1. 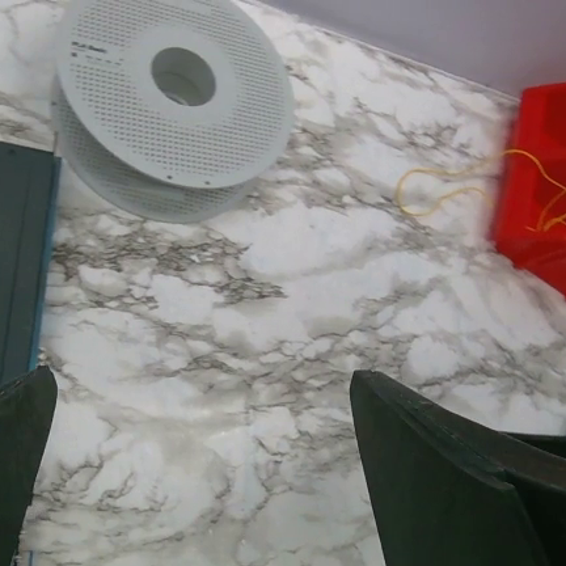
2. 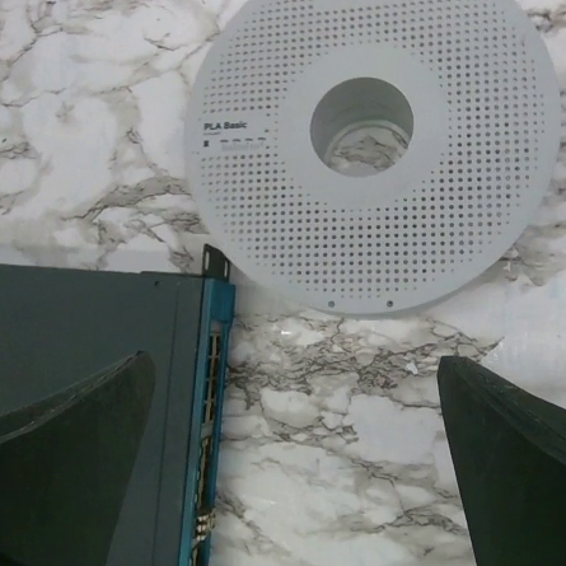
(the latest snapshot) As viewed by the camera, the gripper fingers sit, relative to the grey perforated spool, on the left.
